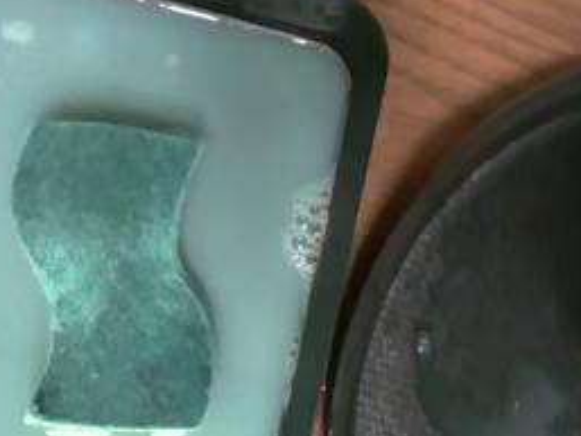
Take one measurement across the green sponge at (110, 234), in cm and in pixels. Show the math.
True size ≈ 11.8 cm
Opposite edges: (103, 126), (123, 428)
Size in the image = √((123 - 103)² + (428 - 126)²) = 303 px
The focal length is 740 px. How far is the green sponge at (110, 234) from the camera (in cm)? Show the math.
Depth = focal length × true size / size in the image = 740 × 11.8 / 303 = 28.8 cm
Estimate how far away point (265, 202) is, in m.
0.31
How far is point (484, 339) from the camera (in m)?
0.33
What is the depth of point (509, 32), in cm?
33.7
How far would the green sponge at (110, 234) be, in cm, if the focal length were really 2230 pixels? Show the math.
Depth = focal length × true size / size in the image = 2230 × 11.8 / 303 = 86.8 cm
